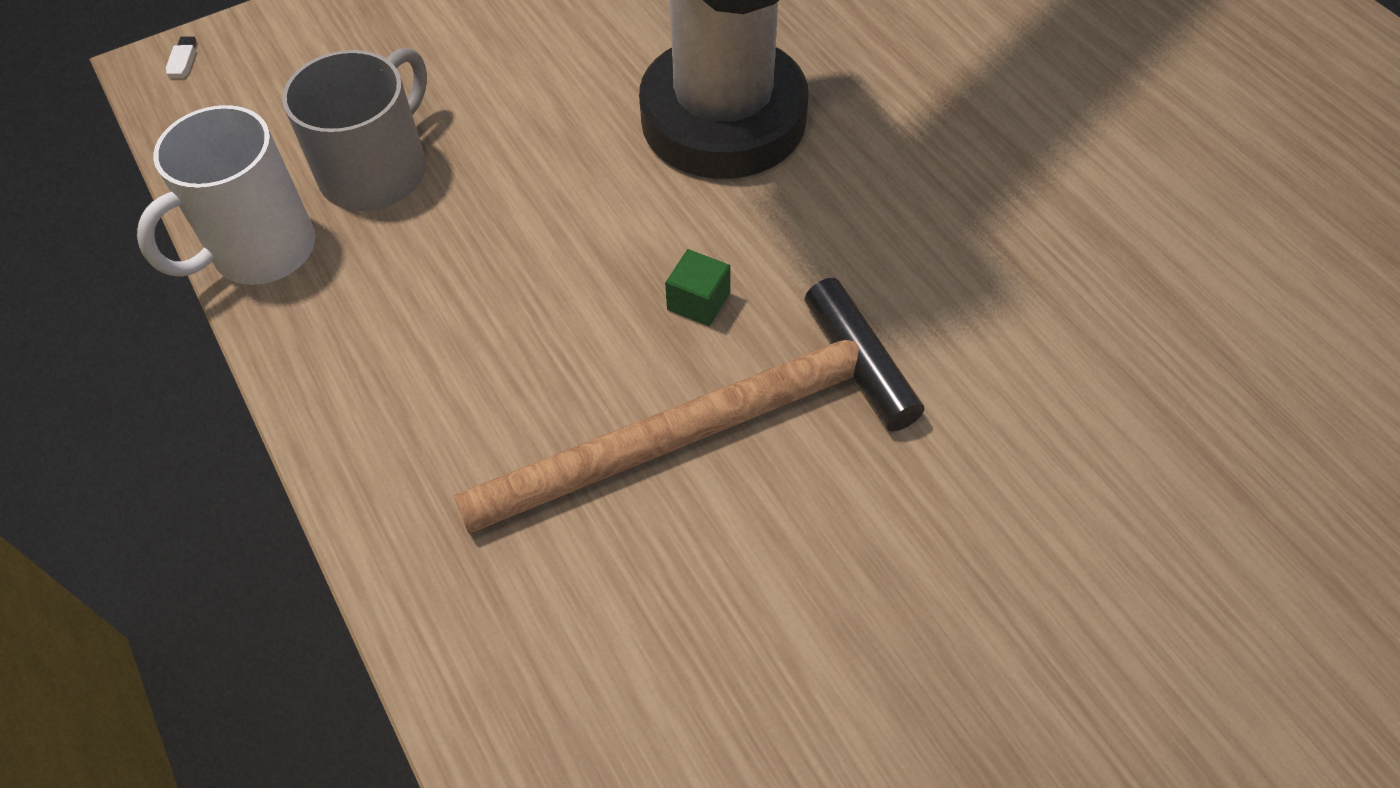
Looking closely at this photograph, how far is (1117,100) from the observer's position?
868 mm

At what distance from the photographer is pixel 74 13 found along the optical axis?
7.429 ft

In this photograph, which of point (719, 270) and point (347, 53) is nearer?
point (719, 270)

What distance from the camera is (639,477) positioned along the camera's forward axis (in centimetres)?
69.6

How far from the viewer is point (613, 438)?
68.2 cm

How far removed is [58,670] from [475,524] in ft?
2.776

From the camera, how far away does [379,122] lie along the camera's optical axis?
0.764 metres

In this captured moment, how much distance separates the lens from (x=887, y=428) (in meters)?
0.701

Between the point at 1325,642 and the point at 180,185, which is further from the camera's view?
the point at 180,185

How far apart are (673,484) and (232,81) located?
1.677 ft

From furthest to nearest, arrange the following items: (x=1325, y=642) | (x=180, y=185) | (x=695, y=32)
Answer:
(x=695, y=32) → (x=180, y=185) → (x=1325, y=642)

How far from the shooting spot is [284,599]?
1572 millimetres

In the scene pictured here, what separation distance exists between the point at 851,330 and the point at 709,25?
22.3 centimetres

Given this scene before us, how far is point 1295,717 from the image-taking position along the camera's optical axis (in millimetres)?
609

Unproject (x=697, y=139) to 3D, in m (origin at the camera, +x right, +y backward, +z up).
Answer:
(-0.002, -0.804, 0.182)

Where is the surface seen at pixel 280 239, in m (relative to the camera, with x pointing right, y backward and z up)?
(-0.284, -0.763, 0.105)

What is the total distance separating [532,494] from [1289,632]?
44.0cm
